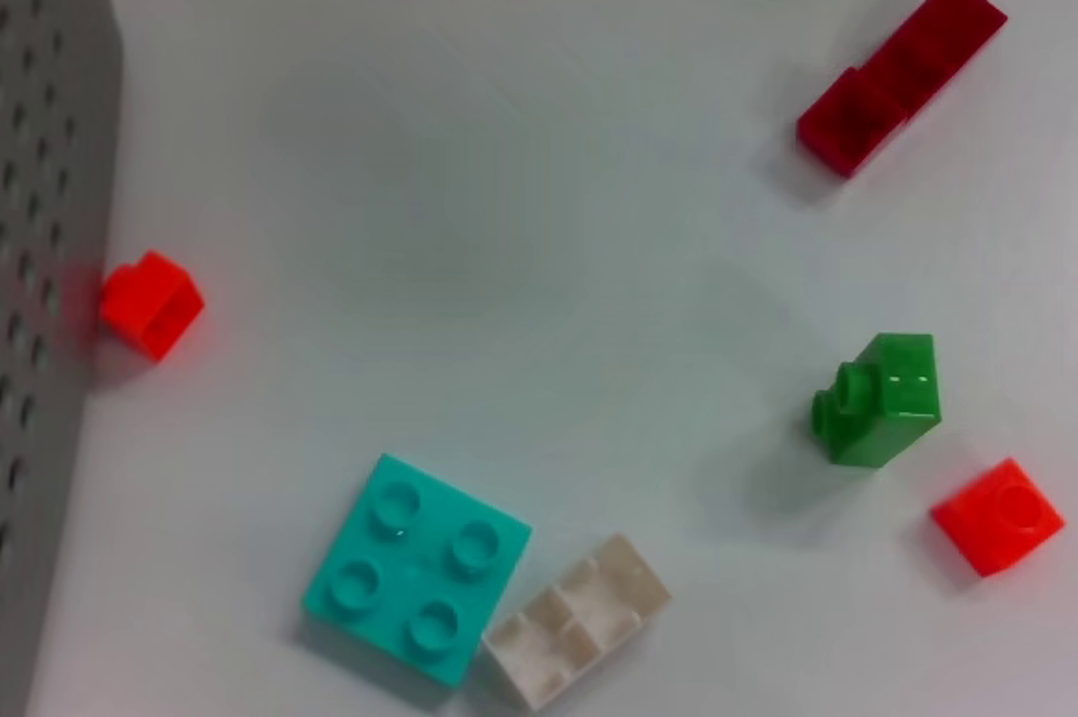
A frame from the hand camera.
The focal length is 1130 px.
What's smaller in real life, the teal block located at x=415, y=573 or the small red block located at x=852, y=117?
the small red block
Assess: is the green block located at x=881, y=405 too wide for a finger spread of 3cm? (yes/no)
no
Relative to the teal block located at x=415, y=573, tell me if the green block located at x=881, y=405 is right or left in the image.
right
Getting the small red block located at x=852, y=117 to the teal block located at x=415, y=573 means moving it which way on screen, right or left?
left
